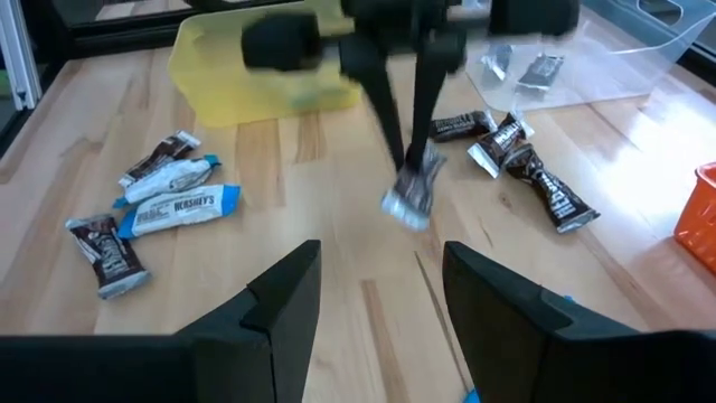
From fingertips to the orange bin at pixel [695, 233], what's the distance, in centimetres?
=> Approx. 25.2 cm.
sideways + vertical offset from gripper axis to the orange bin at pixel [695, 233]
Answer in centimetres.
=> Right: 21.5 cm; down: 4.9 cm.
